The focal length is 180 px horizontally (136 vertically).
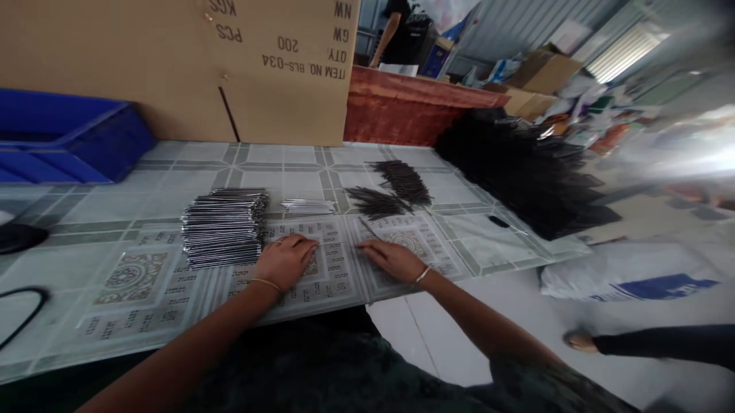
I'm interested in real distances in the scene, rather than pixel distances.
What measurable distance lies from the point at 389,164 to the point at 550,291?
1.773 m

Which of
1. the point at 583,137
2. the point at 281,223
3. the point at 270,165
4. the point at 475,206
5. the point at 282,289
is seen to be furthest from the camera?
the point at 583,137

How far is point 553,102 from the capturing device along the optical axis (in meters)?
2.478

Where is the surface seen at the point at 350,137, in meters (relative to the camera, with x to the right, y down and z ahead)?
(-0.034, -0.379, 0.721)

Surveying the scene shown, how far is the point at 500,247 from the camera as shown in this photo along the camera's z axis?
0.501m

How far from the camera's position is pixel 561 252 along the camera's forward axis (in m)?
0.558

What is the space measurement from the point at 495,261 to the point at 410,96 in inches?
28.58

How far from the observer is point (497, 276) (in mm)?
1431

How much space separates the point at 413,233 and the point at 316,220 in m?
0.248

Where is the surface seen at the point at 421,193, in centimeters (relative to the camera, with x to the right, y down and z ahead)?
(19.9, -6.6, 58.0)

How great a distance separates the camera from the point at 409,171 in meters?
0.637

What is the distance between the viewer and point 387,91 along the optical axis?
1.941ft

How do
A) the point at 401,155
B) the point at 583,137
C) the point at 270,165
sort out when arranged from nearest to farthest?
the point at 270,165, the point at 401,155, the point at 583,137

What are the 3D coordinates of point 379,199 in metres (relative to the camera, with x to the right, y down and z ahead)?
(0.060, -0.037, 0.526)

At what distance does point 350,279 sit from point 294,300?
0.107 m

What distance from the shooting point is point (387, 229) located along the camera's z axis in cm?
45.5

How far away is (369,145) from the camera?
0.754 meters

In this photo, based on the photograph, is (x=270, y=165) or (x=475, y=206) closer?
(x=270, y=165)

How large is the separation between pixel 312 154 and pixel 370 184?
0.841 feet

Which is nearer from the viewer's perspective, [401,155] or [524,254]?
[524,254]

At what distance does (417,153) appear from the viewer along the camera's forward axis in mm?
813

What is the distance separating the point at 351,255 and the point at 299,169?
1.261 feet

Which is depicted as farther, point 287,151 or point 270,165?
point 287,151
